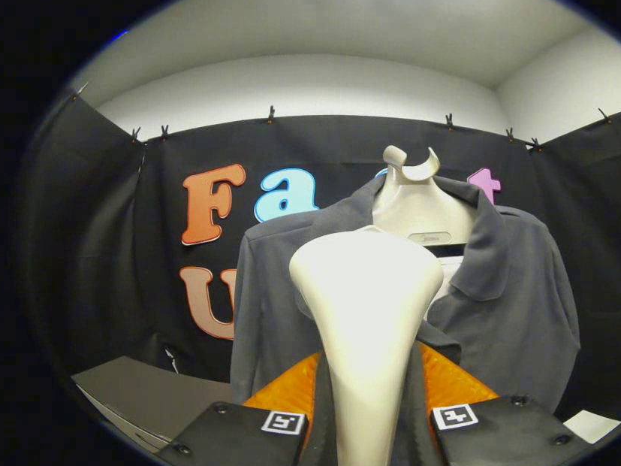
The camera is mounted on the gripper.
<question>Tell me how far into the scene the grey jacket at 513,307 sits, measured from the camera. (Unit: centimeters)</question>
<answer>19.8</answer>
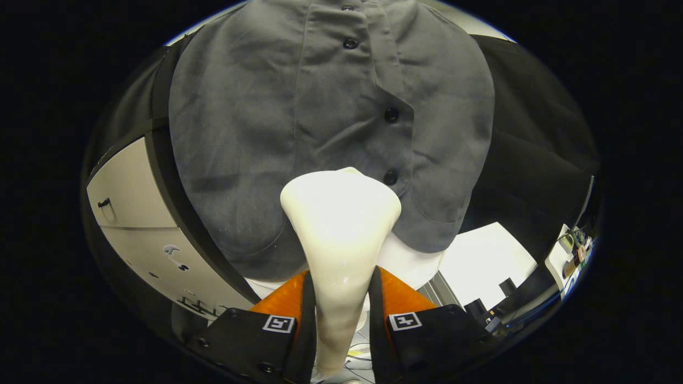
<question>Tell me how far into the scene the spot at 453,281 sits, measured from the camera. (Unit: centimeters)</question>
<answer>49.0</answer>
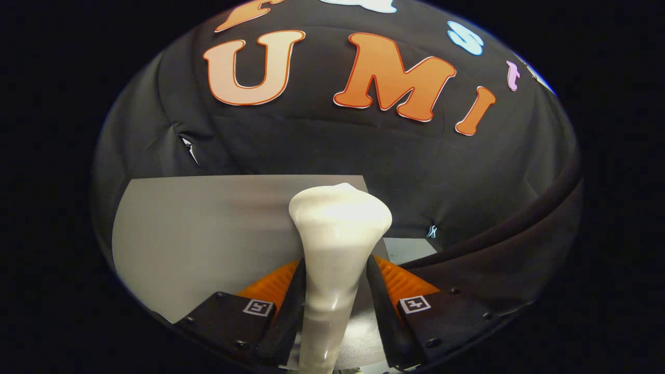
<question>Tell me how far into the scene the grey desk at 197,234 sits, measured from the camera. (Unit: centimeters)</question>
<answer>15.6</answer>
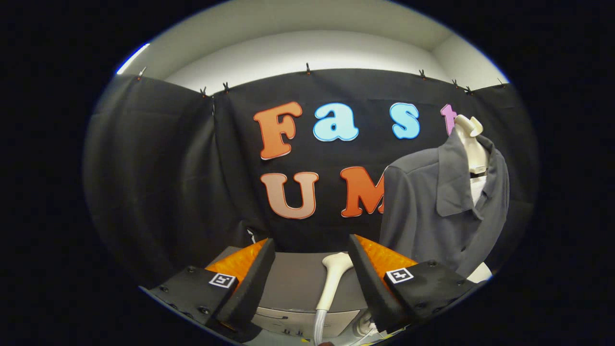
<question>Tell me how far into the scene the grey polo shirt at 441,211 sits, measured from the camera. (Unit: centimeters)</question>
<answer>21.0</answer>
